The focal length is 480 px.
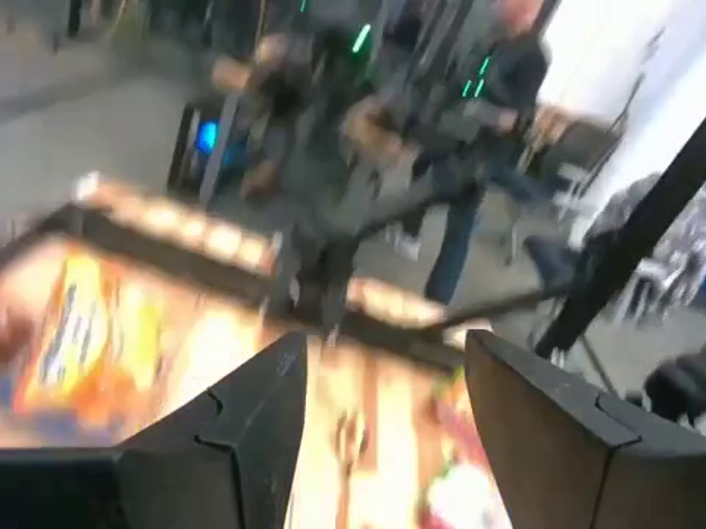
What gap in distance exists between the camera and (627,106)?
3.706m

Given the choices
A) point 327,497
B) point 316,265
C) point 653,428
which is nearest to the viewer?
point 653,428

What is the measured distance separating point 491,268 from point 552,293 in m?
2.762

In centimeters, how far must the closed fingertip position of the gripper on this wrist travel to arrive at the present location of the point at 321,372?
54.1

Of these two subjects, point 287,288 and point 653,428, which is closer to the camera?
point 653,428

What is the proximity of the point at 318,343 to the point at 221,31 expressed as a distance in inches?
167.85

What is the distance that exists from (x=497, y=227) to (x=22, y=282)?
3709mm

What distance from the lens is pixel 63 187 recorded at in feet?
7.162

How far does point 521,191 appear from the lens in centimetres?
317.9

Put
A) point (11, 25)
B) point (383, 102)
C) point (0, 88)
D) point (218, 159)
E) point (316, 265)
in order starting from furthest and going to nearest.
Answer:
point (11, 25) > point (0, 88) > point (218, 159) > point (316, 265) > point (383, 102)

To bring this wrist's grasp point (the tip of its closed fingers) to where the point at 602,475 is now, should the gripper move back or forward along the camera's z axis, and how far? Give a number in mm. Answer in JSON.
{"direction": "back", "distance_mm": 50}

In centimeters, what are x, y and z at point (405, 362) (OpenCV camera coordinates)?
(7.9, 14.8, 72.1)

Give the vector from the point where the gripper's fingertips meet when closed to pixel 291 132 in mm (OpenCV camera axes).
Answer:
(-67, -144, 340)

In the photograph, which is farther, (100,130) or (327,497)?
(100,130)

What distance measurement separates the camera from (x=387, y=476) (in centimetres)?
53.2

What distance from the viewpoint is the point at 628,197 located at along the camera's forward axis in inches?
95.22

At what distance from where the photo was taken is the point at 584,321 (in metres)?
0.663

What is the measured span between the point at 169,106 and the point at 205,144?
4.511 feet

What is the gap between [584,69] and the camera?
3.726 m

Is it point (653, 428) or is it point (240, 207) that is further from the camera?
point (240, 207)

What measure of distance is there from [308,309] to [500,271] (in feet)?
9.380

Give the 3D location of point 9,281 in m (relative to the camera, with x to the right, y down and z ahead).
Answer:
(-0.404, 0.020, 0.553)

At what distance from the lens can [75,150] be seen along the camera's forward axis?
248.0cm

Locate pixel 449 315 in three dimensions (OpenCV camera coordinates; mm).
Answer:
(142, 75, 706)

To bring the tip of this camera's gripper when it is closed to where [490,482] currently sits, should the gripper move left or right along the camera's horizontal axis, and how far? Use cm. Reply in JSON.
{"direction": "right", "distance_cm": 14.5}

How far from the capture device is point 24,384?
0.389m

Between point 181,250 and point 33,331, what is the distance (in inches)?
9.67
